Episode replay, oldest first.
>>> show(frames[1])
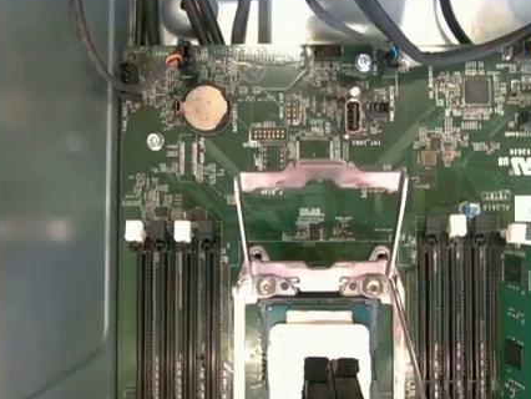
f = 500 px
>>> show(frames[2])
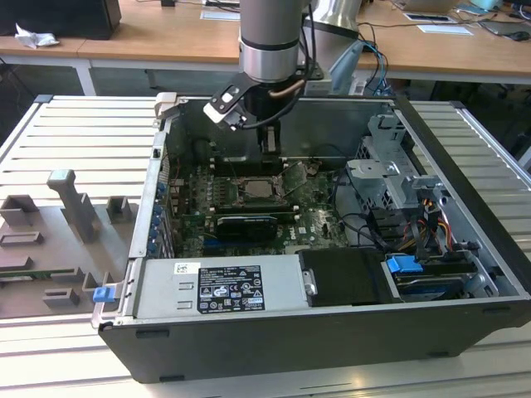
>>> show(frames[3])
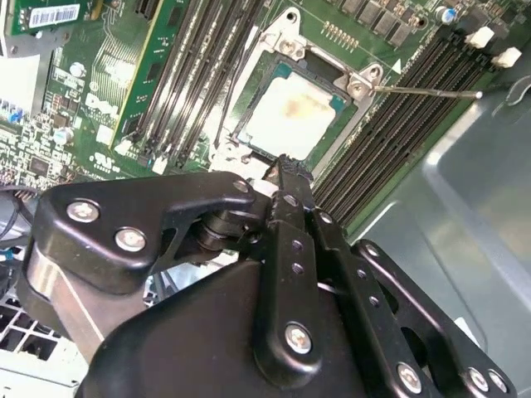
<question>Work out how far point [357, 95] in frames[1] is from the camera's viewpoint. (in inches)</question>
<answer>Depth: 8.3 in.</answer>
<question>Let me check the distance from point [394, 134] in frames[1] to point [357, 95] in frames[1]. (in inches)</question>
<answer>The distance is about 1.0 in.</answer>
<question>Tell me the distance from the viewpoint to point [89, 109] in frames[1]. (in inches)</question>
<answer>Its depth is about 8.1 in.</answer>
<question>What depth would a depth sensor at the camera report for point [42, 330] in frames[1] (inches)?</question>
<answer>About 6.8 in.</answer>
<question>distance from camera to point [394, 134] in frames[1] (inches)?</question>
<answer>Looks like 8.6 in.</answer>
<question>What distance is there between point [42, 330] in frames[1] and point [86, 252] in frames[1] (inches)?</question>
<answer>Looks like 1.6 in.</answer>
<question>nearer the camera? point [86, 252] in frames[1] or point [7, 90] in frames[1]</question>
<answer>Point [7, 90] in frames[1] is closest.</answer>
